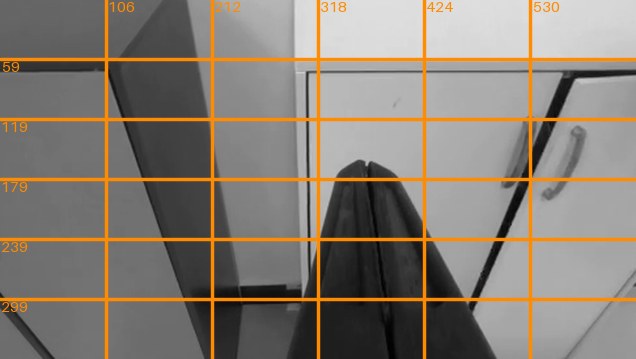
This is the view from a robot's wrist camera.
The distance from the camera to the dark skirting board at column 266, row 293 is 49.0 inches.
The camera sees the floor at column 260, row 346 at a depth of 46.7 inches.
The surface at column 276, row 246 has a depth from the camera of 44.5 inches.
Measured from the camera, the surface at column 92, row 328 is 29.9 inches away.
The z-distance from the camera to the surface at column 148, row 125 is 20.9 inches.
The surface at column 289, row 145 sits 36.3 inches from the camera.
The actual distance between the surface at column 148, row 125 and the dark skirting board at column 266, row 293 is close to 32.3 inches.
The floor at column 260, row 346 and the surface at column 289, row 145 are 23.7 inches apart.
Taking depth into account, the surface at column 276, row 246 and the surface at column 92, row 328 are 18.7 inches apart.
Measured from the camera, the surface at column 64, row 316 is 28.8 inches away.
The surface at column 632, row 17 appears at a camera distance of 23.4 inches.
